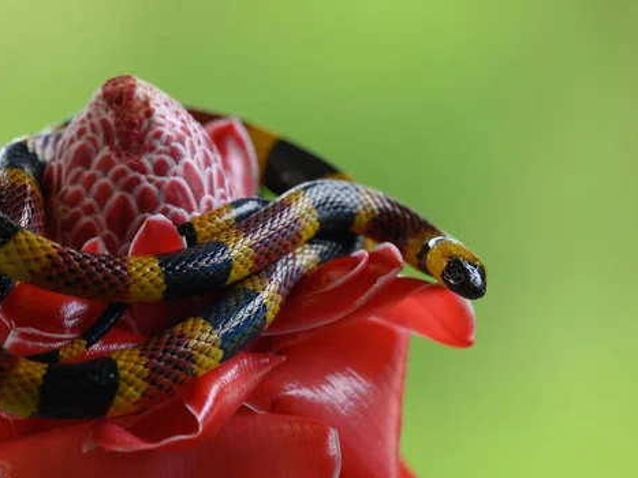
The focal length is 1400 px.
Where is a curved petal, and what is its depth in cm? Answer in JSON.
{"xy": [187, 409], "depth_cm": 24.9}
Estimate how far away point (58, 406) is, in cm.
24.2
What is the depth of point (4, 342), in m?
0.256
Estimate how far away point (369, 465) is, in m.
0.269
